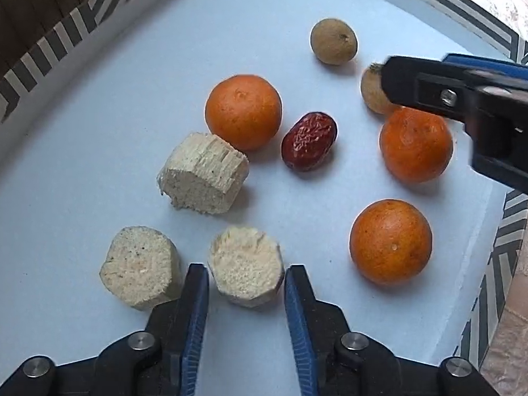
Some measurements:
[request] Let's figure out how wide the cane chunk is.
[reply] The cane chunk: about 24mm.
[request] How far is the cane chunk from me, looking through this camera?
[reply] About 115mm from the camera.
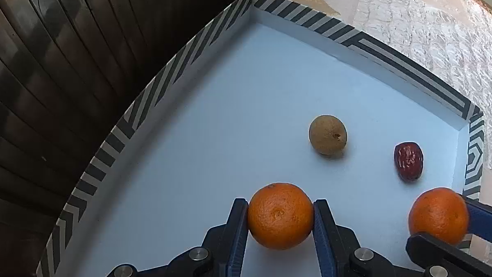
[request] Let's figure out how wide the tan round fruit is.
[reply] The tan round fruit: about 24mm.
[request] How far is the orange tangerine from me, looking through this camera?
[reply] About 107mm from the camera.
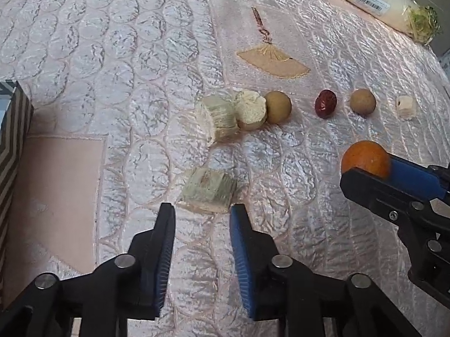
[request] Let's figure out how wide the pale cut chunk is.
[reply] The pale cut chunk: about 33mm.
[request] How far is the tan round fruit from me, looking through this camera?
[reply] About 190mm from the camera.
